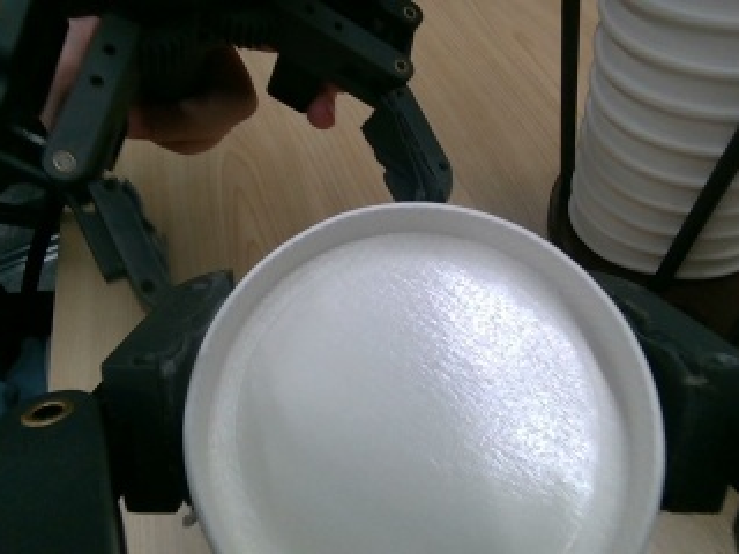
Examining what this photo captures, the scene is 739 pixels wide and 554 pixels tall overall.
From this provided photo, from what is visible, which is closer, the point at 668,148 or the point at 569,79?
the point at 668,148

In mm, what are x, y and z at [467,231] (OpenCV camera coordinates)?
(16, -7, 81)

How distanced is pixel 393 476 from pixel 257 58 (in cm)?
40.1

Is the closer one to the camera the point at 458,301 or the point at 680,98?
the point at 458,301

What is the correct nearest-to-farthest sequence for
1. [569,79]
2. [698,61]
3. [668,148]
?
[698,61], [668,148], [569,79]

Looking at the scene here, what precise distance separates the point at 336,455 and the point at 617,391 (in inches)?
1.65

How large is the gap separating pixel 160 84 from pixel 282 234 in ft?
0.427

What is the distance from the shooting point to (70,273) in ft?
1.009

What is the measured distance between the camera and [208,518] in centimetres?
6.6

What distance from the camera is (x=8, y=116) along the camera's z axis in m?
0.124

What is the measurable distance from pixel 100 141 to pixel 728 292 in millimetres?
238

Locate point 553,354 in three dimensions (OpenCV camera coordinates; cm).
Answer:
(2.8, 1.2, 7.6)

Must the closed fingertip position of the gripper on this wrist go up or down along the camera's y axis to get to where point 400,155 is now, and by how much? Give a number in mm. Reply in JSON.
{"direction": "up", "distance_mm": 50}

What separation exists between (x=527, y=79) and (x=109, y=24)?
0.268m

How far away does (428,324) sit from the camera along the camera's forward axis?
78 mm

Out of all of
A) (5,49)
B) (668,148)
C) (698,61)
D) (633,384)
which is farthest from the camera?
(668,148)

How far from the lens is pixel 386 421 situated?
7.3cm

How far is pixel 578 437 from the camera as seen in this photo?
72 mm

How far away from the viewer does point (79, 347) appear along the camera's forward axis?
27.4 centimetres

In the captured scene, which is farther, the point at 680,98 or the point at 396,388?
the point at 680,98

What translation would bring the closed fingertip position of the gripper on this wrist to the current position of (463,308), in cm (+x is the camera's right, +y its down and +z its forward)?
(0.8, -0.4, -3.4)

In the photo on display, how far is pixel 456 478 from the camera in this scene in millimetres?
70

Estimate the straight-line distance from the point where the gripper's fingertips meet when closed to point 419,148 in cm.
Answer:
7.3

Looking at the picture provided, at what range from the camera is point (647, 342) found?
78mm

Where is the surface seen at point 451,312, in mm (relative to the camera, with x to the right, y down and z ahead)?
(13, 6, 78)

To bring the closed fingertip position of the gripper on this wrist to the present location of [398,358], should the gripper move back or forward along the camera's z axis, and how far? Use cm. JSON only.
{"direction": "back", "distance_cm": 3.7}

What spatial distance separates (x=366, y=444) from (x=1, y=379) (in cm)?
30.3
